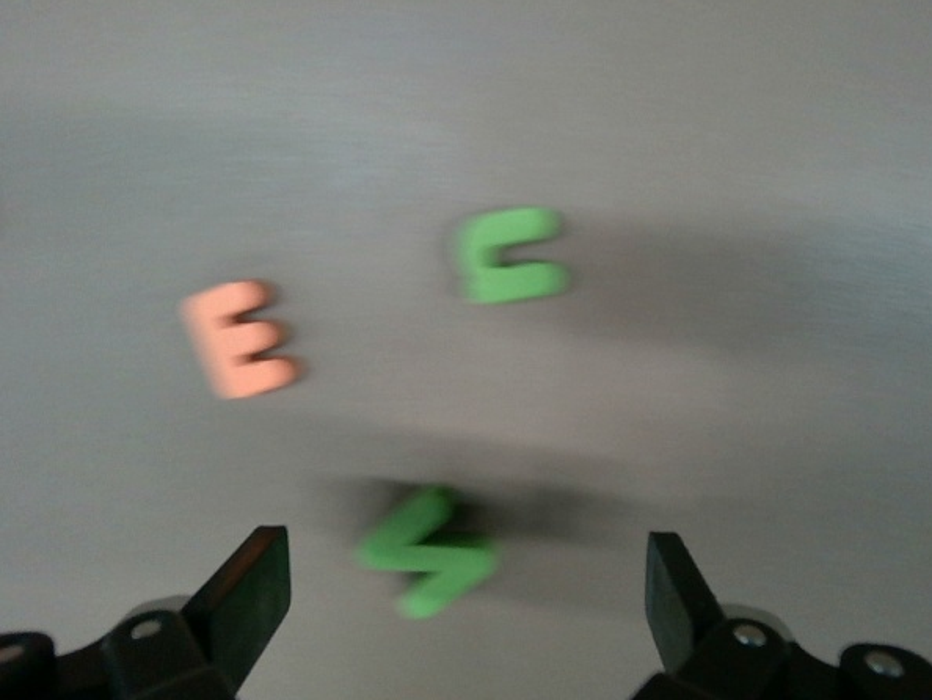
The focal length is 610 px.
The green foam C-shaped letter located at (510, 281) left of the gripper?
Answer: Nope.
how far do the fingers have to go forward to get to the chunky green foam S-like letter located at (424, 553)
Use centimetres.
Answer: Roughly 0.9 centimetres.
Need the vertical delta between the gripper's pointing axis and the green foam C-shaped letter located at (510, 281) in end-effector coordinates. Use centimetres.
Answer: Up: 7.5 centimetres.
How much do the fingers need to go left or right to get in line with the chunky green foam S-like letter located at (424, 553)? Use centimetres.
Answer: Left: 1.3 centimetres.
